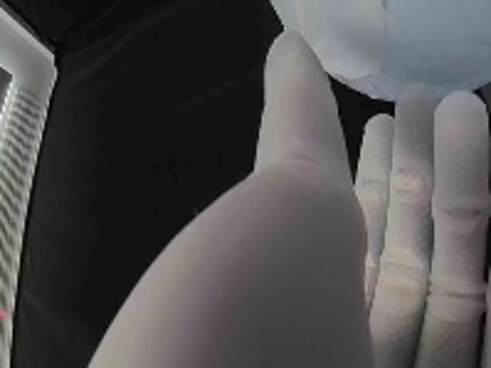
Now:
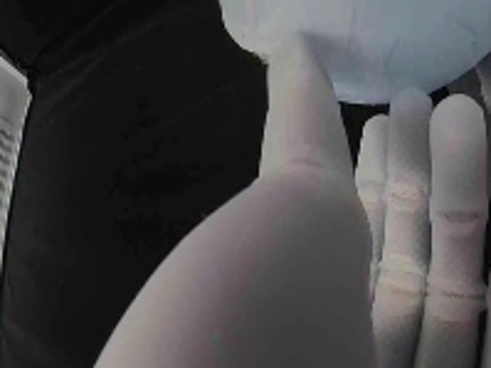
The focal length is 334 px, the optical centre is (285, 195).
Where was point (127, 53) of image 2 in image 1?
[155, 33]
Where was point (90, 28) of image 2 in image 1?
[118, 7]
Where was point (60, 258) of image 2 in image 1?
[82, 232]
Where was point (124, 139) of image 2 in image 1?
[150, 118]
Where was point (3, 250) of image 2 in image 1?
[25, 222]
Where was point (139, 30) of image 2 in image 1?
[168, 11]
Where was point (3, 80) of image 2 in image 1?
[30, 55]
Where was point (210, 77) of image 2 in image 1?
[239, 61]
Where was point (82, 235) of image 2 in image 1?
[105, 211]
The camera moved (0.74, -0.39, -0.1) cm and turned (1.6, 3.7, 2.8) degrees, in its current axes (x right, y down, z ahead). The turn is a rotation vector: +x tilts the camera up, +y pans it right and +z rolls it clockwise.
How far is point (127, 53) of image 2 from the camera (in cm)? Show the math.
Match in image 1: (155, 33)
Lens distortion: too large to triangulate
Depth by eye ≈ 119.4 cm
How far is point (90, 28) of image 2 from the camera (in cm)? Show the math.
Match in image 1: (118, 7)
Lens distortion: too large to triangulate
Depth by eye ≈ 140.3 cm
